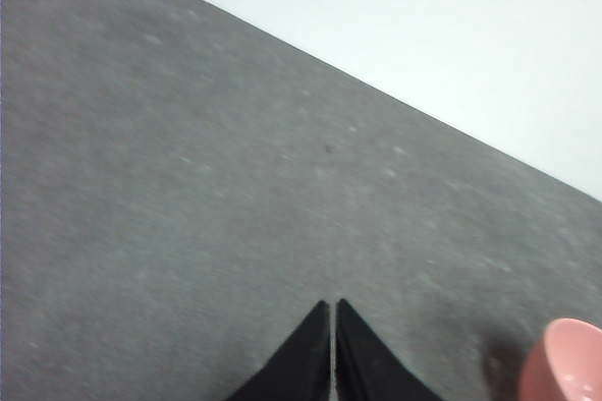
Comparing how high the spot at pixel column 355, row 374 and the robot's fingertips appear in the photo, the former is lower.
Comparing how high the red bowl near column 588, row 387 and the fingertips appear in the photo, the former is lower.
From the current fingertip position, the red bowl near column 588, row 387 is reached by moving 7.0 in to the right, 6.5 in down and 6.2 in forward.
